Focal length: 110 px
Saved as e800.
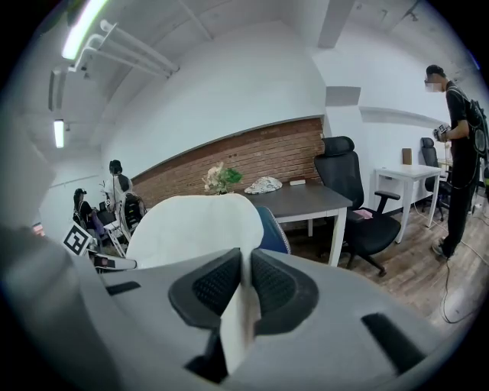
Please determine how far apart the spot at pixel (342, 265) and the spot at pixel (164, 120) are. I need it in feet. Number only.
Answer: 9.2
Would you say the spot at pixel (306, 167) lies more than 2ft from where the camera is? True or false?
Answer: True
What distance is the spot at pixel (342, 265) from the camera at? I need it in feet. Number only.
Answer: 2.6
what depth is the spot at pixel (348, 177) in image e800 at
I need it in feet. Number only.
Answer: 2.8
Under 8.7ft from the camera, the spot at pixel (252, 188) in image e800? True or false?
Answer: True
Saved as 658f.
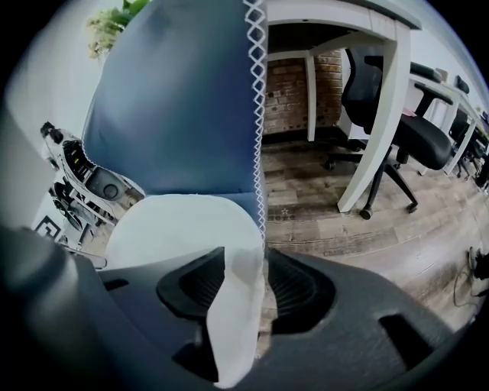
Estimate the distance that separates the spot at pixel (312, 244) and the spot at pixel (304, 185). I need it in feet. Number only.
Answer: 1.2
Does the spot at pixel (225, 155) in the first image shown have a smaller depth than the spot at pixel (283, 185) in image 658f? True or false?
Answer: False
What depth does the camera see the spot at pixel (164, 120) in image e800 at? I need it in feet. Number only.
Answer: 4.3
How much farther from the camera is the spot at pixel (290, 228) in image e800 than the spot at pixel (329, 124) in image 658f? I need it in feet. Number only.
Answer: 2.1
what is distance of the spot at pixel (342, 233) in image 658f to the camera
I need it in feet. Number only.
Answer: 1.5
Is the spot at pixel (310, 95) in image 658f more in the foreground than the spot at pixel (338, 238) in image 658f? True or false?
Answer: False
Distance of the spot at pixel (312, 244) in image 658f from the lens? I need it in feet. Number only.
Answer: 1.5
